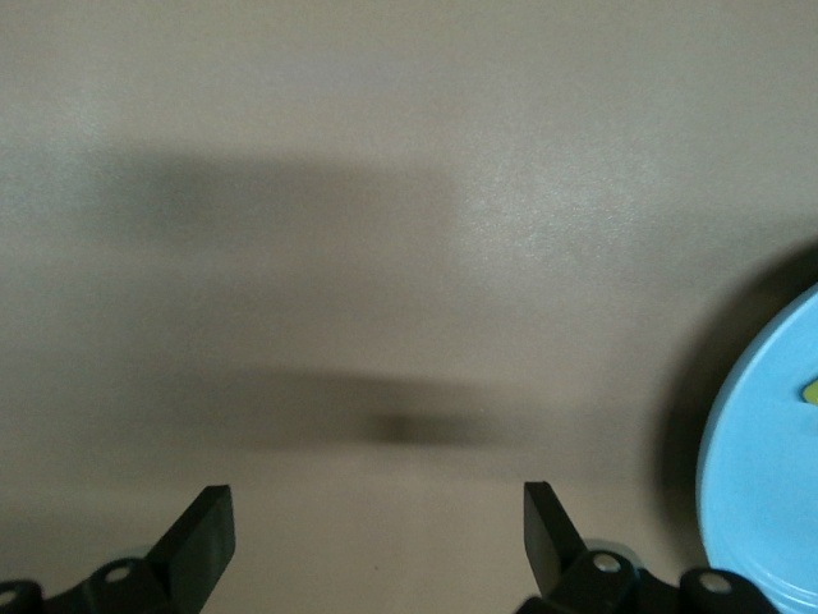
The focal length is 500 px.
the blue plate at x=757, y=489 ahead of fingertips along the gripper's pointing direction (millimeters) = 47
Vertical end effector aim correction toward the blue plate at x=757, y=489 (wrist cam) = down
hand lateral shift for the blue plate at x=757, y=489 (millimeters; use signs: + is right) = 163
